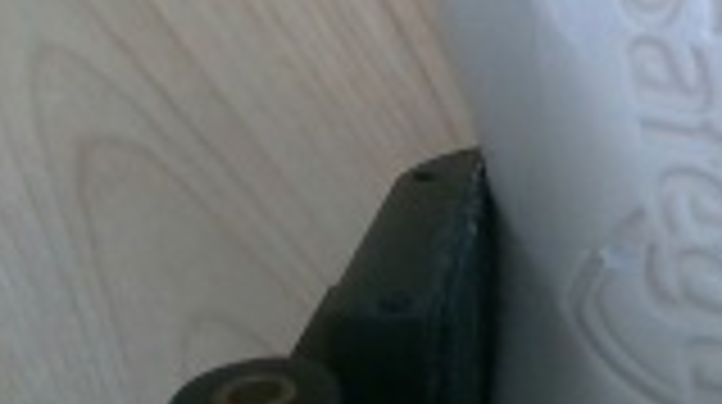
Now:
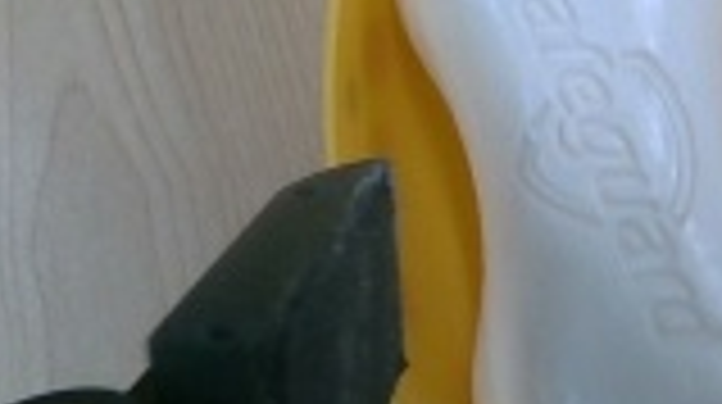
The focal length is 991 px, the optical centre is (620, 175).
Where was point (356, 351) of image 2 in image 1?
on the gripper
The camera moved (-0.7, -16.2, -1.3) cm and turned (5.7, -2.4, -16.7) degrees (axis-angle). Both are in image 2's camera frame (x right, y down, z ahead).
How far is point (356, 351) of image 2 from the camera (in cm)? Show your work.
Match in image 1: it moves with the camera, so can't triangulate
Estimated depth ≈ 8.4 cm
